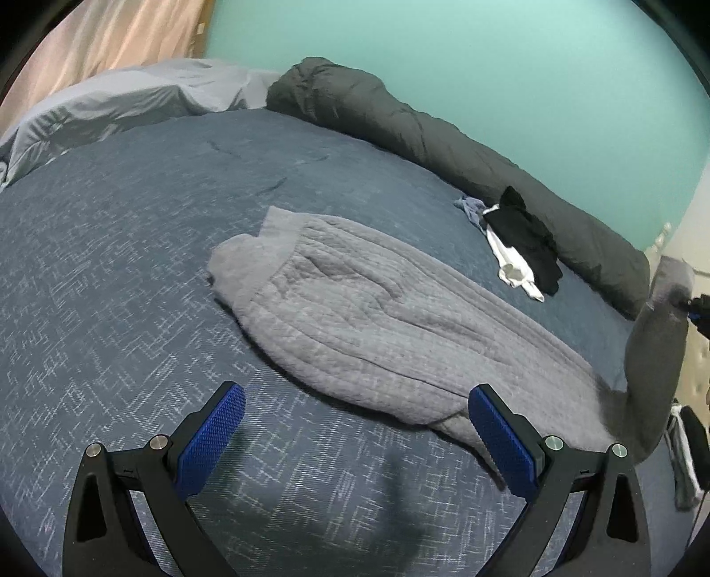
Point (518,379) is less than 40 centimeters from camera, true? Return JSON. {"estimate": true}
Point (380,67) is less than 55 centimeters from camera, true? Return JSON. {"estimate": false}
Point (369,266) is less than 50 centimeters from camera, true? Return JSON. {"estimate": true}
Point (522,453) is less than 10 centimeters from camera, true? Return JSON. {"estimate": true}
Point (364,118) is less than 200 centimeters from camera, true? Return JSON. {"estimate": true}
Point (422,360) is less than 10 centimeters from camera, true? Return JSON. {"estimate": false}
